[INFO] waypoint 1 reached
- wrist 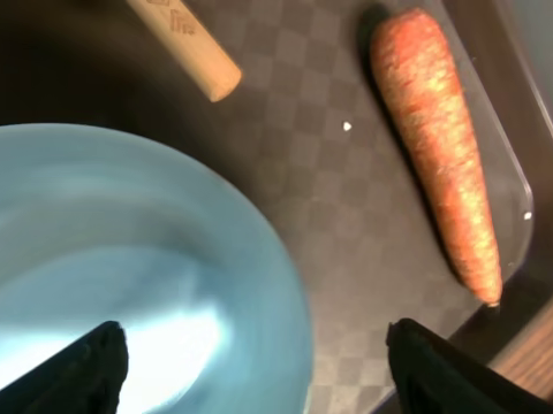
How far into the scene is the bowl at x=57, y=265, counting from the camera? 11.2 cm.
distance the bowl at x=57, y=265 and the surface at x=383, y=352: 13.5 cm.
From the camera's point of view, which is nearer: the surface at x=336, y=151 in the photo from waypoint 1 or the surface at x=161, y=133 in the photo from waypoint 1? The surface at x=161, y=133 in the photo from waypoint 1.
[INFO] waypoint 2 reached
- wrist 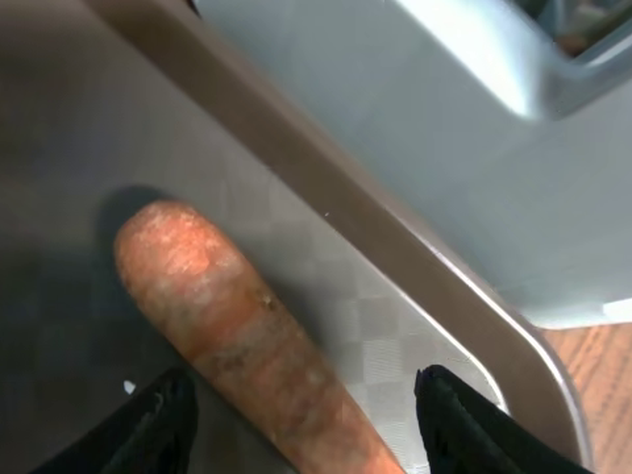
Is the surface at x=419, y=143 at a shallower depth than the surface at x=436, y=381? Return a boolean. False
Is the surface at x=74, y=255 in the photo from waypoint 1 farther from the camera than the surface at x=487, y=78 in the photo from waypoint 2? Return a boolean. True
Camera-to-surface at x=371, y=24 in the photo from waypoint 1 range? 15.6 cm.
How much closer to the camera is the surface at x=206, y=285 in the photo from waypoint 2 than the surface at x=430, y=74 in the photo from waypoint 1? 4.2 cm.
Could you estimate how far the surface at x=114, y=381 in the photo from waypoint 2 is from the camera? 10.8 cm.
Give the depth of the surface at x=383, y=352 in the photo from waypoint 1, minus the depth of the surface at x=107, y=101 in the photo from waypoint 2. 4.3 cm.
